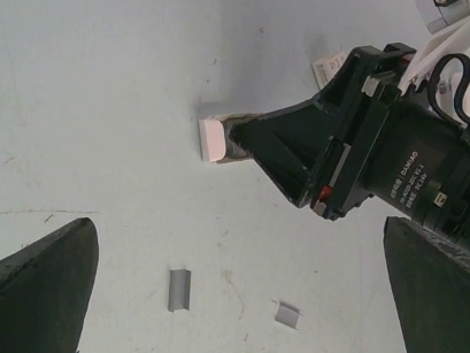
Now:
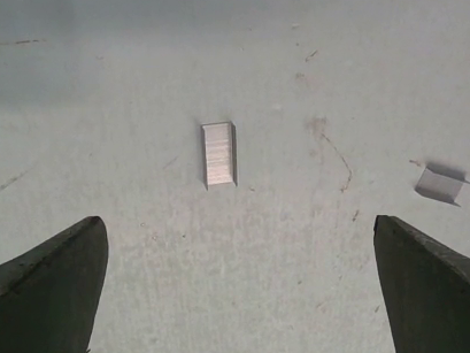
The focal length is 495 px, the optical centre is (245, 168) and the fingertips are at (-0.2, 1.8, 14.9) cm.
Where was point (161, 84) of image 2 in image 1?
[153, 244]
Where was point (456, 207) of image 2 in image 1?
[297, 332]
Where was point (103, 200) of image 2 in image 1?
[111, 319]
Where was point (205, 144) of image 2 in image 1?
[172, 282]
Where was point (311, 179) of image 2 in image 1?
[223, 310]
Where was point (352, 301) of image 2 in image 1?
out of view
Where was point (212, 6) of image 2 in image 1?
[182, 202]
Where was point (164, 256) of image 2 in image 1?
out of view
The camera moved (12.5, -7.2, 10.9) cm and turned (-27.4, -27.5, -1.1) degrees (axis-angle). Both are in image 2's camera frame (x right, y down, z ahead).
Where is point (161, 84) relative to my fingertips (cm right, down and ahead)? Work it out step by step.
Match in image 1: (153, 244)
Lens distortion: small
With the camera's turn undone = (153, 244) rotated by (27.4, 27.5, 1.1) degrees = (403, -5)
Parallax in x = 403 - 161 = 242 px
Pixels from centre = 403 - 245 = 158 px
Depth = (focal length * move right - pixels from centre * move ahead) / parallax = (495 * 12.5 - 158 * 10.9) / 242 = (6187.5 - 1722.2) / 242 = 4465.3 / 242 = 18.5 cm
Right of the camera = (x - centre x) * depth / focal length = (161 - 245) * 18.5 / 495 = -3.1 cm
Down from the camera = (y - centre y) * depth / focal length = (84 - 168) * 18.5 / 495 = -3.1 cm
From the fingertips = (right, down, depth) - fingertips = (-3.1, -3.1, 18.5) - (-0.2, 1.8, 14.9) = (-2.9, -4.9, 3.6) cm
If I closed now, would that point be between the fingertips? no
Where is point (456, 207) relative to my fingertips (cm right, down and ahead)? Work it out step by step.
Match in image 1: (297, 332)
Lens distortion: small
With the camera's turn undone = (297, 332) rotated by (27.4, 27.5, 1.1) degrees = (567, 95)
Parallax in y = 95 - 207 = -112 px
Pixels from centre = 95 - 168 = -73 px
Depth = (focal length * move down - pixels from centre * move ahead) / parallax = (495 * (-7.2) - (-73) * 10.9) / (-112) = (-3564 - (-795.7)) / (-112) = -2768.3 / (-112) = 24.7 cm
Right of the camera = (x - centre x) * depth / focal length = (456 - 245) * 24.7 / 495 = 10.5 cm
Down from the camera = (y - centre y) * depth / focal length = (207 - 168) * 24.7 / 495 = 1.9 cm
From the fingertips = (right, down, depth) - fingertips = (10.5, 1.9, 24.7) - (-0.2, 1.8, 14.9) = (10.7, 0.1, 9.8) cm
If I closed now, would that point be between the fingertips? no
